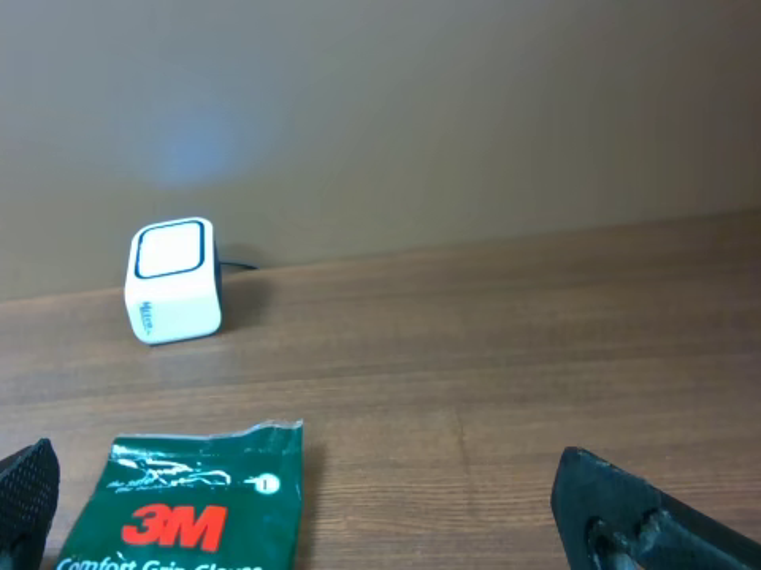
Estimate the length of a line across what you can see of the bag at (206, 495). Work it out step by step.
True size ≈ 13.2 cm
Edge pixels: (92, 495), (300, 495)
Size in pixels = 300 - 92 = 208 px
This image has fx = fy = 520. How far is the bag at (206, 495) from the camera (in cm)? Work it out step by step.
Depth = focal length · true size / size in pixels = 520 · 13.2 / 208 = 33.0 cm
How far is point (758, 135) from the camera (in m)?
0.548
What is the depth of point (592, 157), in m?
0.567
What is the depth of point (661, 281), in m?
0.481
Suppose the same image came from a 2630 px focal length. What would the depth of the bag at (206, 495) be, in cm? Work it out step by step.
Depth = focal length · true size / size in pixels = 2630 · 13.2 / 208 = 166.9 cm
